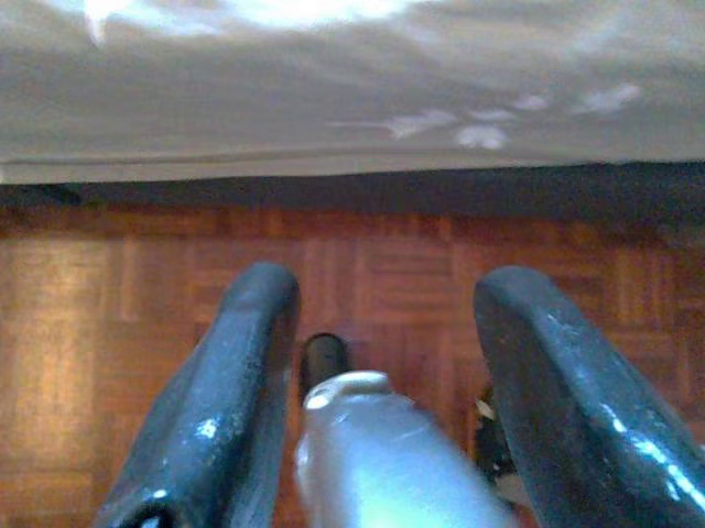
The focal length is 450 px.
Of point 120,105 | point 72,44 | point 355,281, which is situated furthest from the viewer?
point 355,281

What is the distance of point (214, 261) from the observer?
657 mm

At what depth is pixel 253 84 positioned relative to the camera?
0.913 feet

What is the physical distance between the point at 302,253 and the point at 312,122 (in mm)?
356

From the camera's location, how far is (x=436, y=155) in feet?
1.25

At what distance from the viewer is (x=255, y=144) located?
0.35 meters

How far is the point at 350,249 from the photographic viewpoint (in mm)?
664

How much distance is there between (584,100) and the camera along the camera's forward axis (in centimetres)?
30.8

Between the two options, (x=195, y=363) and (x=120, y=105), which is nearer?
(x=195, y=363)

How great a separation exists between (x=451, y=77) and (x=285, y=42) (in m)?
0.10

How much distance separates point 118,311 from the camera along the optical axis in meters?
0.65

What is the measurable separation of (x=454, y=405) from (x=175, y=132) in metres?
0.54

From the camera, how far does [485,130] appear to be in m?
0.34

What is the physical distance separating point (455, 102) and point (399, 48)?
0.06m

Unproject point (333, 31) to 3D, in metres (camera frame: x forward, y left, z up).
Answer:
(0.255, 0.012, 0.135)

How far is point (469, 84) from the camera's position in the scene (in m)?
0.28

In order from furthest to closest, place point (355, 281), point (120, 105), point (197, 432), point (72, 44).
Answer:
point (355, 281) → point (120, 105) → point (72, 44) → point (197, 432)

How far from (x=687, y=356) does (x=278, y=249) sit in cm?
66.4

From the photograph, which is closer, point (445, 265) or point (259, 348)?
point (259, 348)

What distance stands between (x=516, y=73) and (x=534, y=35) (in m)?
0.02

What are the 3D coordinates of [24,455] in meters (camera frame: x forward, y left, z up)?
(0.630, 0.469, -0.272)

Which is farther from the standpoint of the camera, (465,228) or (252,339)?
(465,228)

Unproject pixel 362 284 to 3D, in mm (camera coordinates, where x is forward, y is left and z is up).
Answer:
(663, -12, -29)
